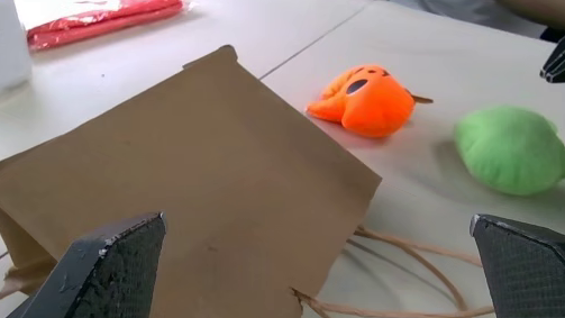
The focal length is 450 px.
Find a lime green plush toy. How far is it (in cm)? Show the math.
Position in the image: (510, 146)
Edges: (505, 106), (529, 194)
Span in the image = √((529 − 505)² + (194 − 106)²) = 91 px
True span ≈ 7.1 cm
Depth = focal length × true span ÷ span in the image = 450 × 7.1 ÷ 91 = 35.1 cm
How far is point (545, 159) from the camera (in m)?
0.32
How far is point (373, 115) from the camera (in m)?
0.37
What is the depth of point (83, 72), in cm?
45.4
